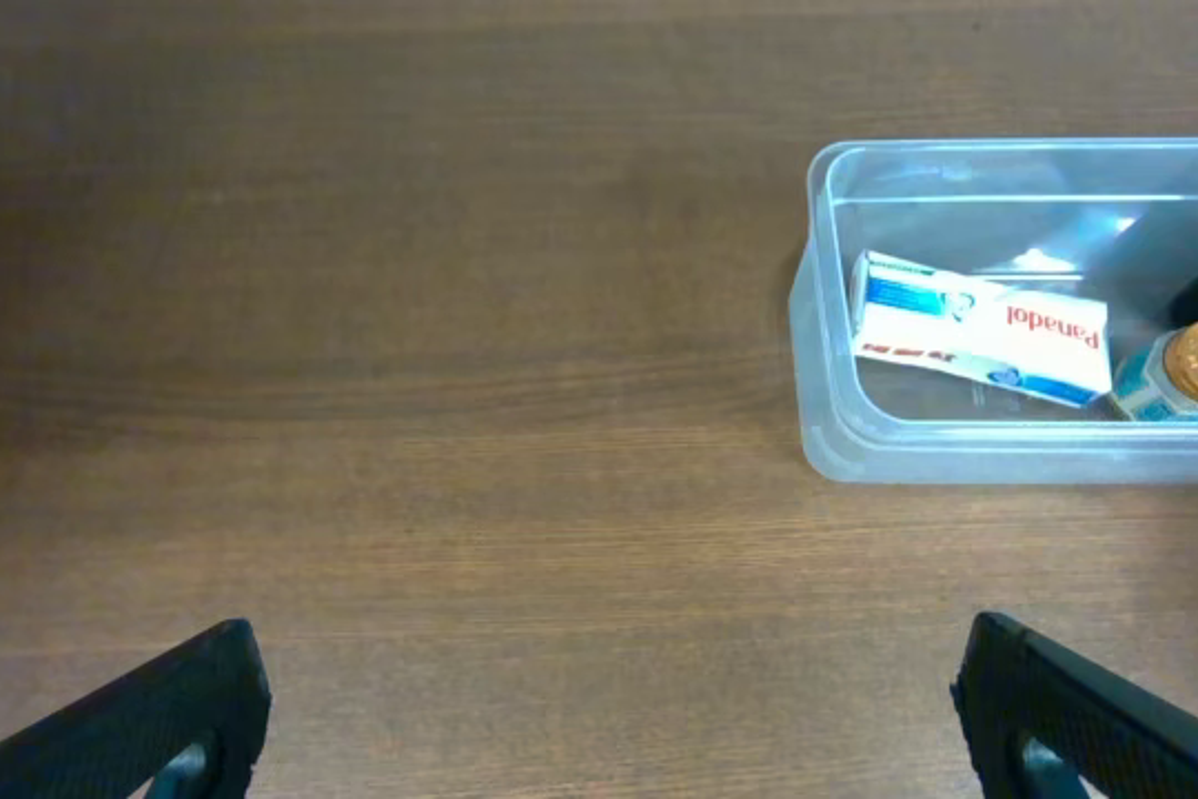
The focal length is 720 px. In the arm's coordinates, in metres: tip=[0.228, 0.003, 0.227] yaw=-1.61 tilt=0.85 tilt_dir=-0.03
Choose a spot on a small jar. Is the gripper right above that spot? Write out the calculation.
Small jar: pixel (1196, 376)
Spot straight below the gripper: (617, 687)
Gap right in the picture: about 0.254 m
Gap up in the picture: about 0.127 m
Picture right, in the arm's axes = (cos(yaw), sin(yaw)) = (cos(-1.61), sin(-1.61)) = (-0.039, -0.999)
Picture up, in the arm's axes = (-sin(yaw), cos(yaw)) = (0.999, -0.039)
Move = gap right * picture right + gap up * picture up = 0.254 * (-0.039, -0.999) + 0.127 * (0.999, -0.039) = (0.117, -0.259) m
Target = tip + move = (0.228, 0.003) + (0.117, -0.259) = (0.345, -0.256) m
Length of the move = sqrt(0.117^2 + (-0.259)^2) = 0.284 m
Lined up (within 0.02 m)? 0.284 >= 0.02, so no
